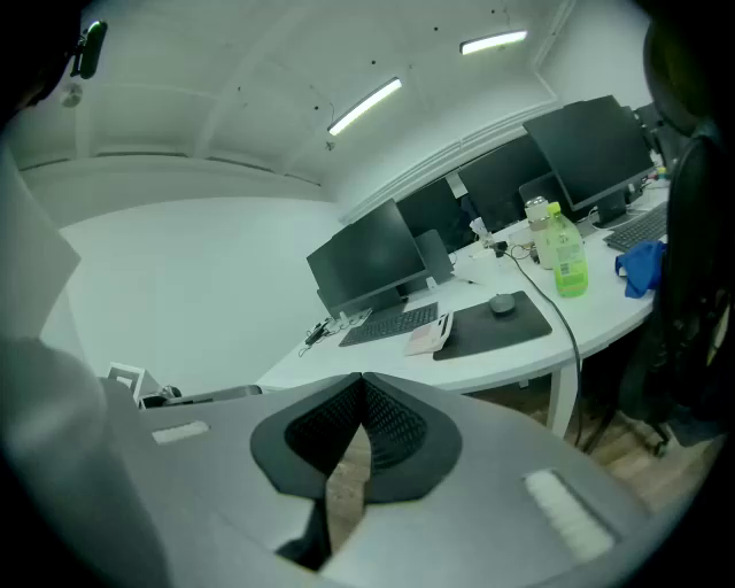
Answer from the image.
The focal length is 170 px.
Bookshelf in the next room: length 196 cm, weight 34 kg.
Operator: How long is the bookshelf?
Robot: The bookshelf is 196 cm long.
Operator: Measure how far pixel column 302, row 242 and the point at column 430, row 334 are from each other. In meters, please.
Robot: Around 2.42 meters
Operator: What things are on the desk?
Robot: Monitors, keyboards, a mouse, bottles, a blue cloth
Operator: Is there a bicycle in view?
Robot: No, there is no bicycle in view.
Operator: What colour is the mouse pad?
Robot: The mouse pad is black.
